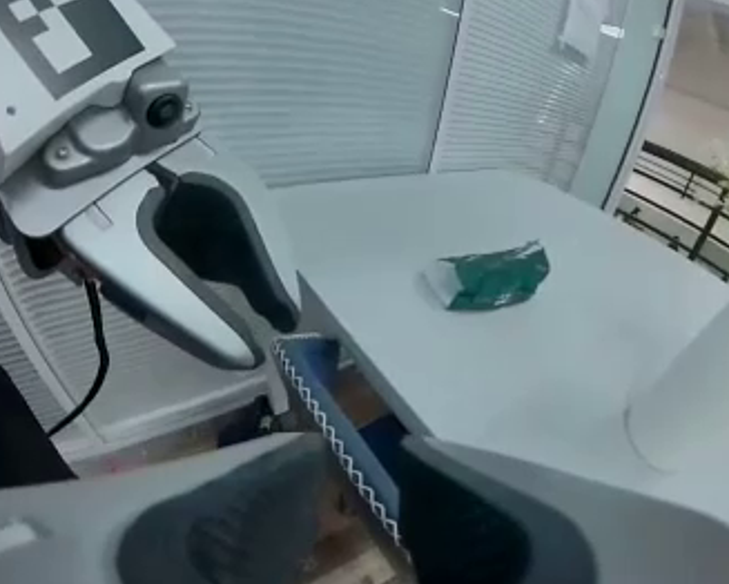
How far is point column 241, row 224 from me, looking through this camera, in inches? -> roughly 6.4 inches
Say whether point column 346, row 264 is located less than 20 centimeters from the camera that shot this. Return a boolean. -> false
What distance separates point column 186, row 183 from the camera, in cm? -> roughly 14.7 centimeters
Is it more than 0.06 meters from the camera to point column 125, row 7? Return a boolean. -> true
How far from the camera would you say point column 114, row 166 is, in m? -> roughly 0.119 meters
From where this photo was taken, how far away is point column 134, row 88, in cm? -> roughly 10.8 centimeters
